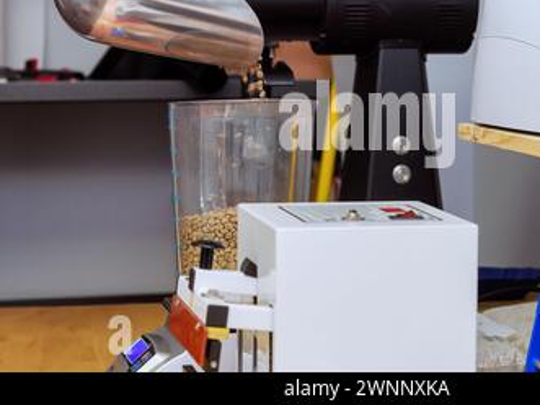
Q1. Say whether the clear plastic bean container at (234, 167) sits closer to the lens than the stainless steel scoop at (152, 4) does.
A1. No.

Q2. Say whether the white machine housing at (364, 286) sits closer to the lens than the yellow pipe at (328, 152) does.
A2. Yes.

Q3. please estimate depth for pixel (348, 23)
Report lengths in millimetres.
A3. 2191 mm.

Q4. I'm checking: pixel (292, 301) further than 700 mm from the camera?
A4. Yes.

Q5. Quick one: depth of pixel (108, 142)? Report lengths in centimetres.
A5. 289.4 cm.

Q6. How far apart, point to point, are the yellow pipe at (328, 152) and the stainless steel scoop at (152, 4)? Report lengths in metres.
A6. 1.232 m.

